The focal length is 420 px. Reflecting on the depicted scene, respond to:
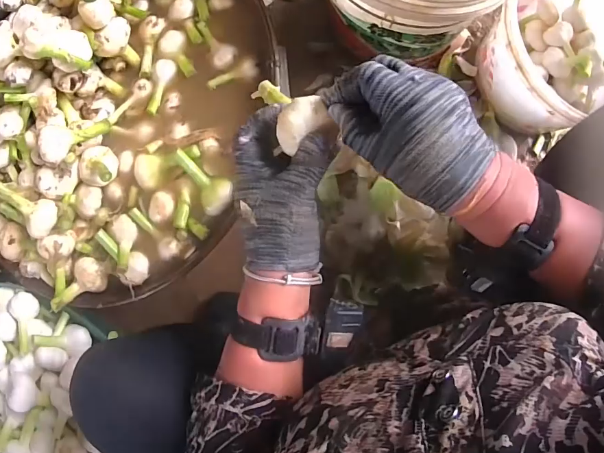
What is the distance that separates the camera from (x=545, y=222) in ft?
0.878

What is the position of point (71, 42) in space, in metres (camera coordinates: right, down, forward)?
(-0.312, -0.243, 0.466)

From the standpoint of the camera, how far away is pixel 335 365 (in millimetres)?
353

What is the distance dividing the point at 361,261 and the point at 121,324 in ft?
1.652

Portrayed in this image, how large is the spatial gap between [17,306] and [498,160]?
0.691 meters

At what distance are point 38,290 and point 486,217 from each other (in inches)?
27.48

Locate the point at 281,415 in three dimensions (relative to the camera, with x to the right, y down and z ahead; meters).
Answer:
(-0.017, 0.155, 0.321)

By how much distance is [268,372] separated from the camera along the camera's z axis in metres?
0.324

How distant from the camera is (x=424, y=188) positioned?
0.920 ft

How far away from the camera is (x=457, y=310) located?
1.203 feet

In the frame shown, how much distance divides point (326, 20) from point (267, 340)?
0.601m

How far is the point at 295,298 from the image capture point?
332 mm

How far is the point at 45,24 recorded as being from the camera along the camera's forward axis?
0.442m

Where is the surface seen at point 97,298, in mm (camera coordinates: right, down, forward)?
(-314, 115, 589)

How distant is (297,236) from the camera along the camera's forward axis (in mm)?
314

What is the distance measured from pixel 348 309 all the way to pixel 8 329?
58.3 centimetres

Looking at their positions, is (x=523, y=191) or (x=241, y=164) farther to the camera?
(x=241, y=164)

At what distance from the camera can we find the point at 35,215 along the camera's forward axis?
1.684 feet

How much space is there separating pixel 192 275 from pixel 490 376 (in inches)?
26.77
